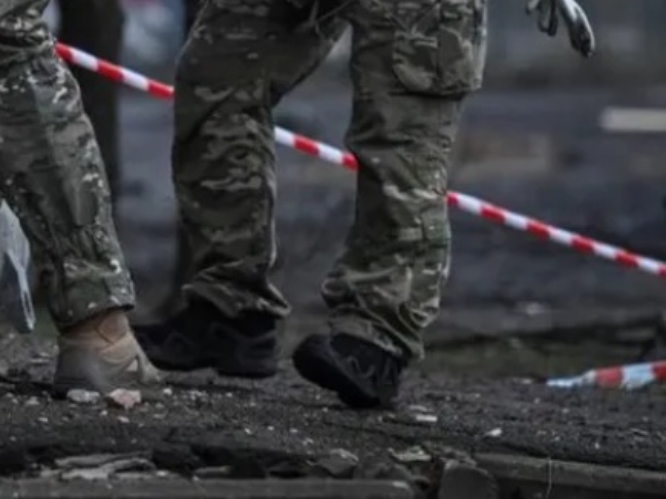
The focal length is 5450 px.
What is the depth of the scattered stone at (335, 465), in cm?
1036.7
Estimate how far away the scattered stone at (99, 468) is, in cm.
1032.8
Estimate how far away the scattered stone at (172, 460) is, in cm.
1039.8
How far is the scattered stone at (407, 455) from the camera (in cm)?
1085.5
